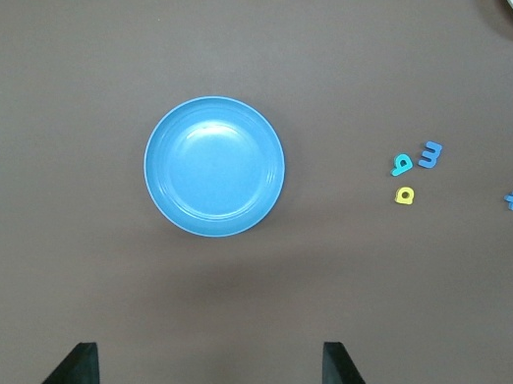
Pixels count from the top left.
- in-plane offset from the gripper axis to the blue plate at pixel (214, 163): 0.021 metres to the left and 0.091 metres up
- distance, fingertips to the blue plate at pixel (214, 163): 0.404 metres
